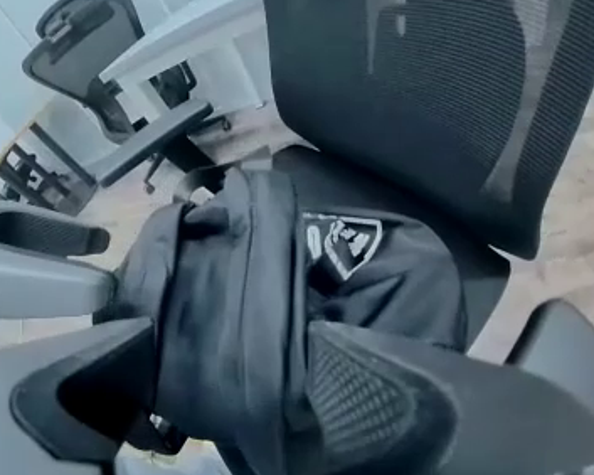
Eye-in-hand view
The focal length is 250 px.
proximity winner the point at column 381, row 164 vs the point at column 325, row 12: The point at column 325, row 12
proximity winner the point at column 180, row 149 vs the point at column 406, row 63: The point at column 406, row 63
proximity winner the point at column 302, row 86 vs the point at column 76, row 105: The point at column 302, row 86
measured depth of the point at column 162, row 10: 89.3cm
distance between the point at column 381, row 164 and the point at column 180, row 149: 35.1cm
